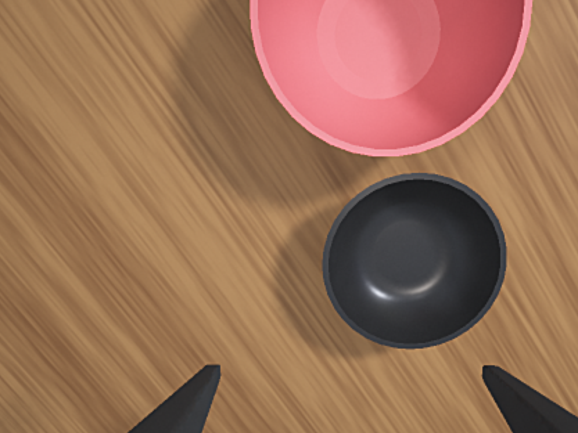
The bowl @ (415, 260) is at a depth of 10 in.
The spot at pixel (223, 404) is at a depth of 11 in.
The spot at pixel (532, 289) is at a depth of 10 in.
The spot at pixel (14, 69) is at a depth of 10 in.
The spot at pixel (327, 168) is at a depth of 10 in.
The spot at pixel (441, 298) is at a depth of 10 in.
